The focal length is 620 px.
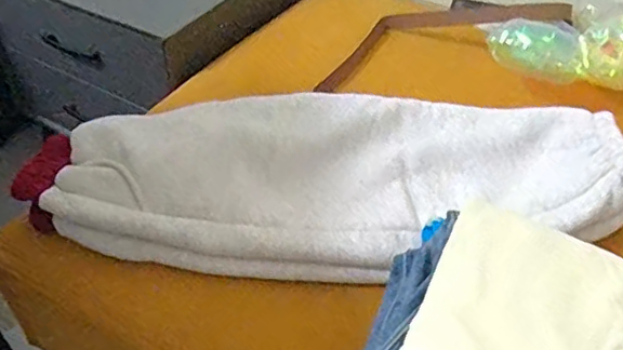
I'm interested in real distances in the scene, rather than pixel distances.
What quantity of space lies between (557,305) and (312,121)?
326mm

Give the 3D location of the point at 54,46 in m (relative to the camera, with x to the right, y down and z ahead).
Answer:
(-0.412, -0.205, 0.958)

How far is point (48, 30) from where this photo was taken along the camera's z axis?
941mm

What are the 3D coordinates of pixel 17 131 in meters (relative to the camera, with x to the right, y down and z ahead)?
(-0.506, -0.076, 1.036)

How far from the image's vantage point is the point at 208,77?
2.904ft

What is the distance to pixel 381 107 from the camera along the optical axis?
0.72m

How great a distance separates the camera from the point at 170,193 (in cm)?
61.2

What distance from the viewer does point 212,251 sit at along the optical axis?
1.963 feet

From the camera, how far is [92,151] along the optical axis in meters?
0.64

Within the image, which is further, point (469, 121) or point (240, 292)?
point (469, 121)

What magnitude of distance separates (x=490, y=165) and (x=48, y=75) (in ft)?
2.32

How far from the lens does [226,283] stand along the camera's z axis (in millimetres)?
612

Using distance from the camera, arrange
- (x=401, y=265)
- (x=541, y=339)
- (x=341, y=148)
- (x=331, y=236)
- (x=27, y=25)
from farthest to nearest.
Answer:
(x=27, y=25) > (x=341, y=148) > (x=331, y=236) > (x=401, y=265) > (x=541, y=339)

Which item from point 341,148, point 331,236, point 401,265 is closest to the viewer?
point 401,265

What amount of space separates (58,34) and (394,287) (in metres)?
0.71

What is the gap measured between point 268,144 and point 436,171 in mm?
181

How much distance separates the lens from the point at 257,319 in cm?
60.4

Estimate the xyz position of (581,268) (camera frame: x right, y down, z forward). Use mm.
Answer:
(202, 69, 489)

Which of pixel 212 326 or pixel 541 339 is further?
pixel 212 326

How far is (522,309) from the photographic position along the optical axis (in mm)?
465

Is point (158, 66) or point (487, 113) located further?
point (158, 66)

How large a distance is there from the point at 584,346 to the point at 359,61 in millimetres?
495

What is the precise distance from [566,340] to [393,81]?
0.45 metres
